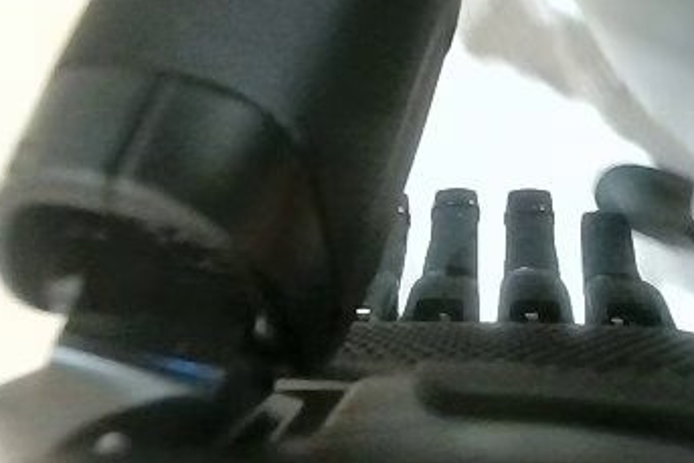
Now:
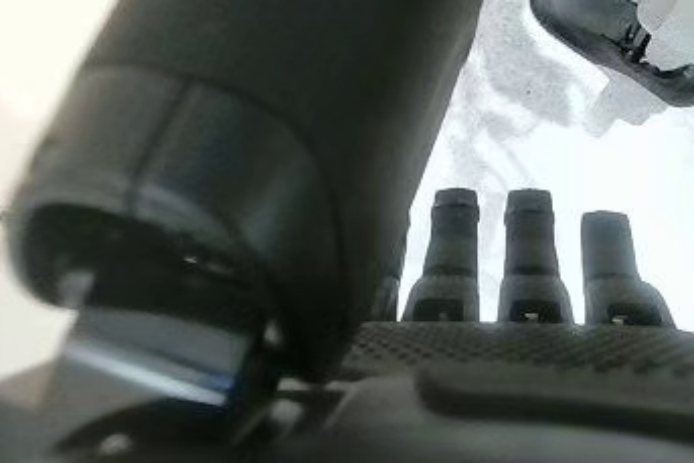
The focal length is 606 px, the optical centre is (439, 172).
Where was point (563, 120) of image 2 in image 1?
hidden
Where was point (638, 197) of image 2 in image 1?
out of view
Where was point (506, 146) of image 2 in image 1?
hidden
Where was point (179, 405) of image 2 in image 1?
on the gripper
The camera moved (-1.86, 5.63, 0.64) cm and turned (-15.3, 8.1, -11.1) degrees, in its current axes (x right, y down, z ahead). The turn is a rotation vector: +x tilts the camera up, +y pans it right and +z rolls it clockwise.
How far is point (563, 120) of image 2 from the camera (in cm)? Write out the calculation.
Match in image 1: hidden, so can't triangulate
Estimated depth ≈ 67.8 cm
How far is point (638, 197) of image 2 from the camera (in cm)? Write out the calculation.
Match in image 1: out of view, so can't triangulate
Estimated depth ≈ 64.7 cm
